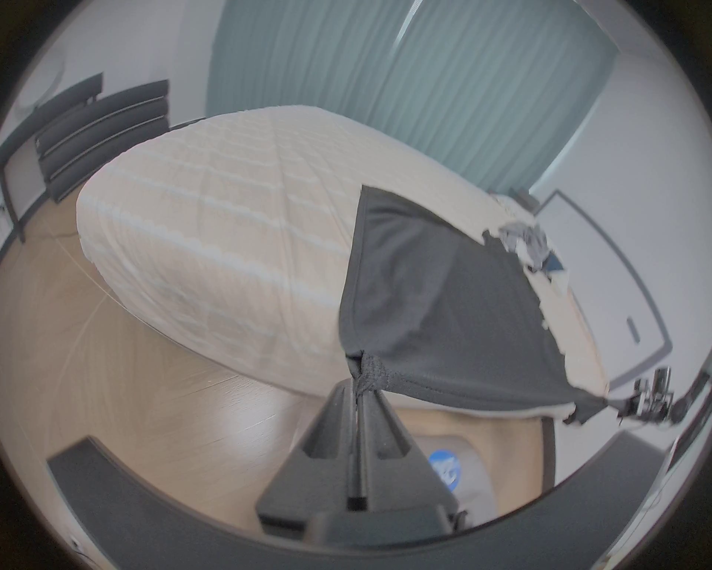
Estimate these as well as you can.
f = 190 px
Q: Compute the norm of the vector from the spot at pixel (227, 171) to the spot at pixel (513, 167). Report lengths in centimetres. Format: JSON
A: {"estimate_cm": 215.9}
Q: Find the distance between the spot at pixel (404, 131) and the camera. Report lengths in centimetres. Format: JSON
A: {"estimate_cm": 129.2}
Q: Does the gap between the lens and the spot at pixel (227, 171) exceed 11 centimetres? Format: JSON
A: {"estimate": true}
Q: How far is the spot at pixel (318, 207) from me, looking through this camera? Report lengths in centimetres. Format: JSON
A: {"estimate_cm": 29.0}
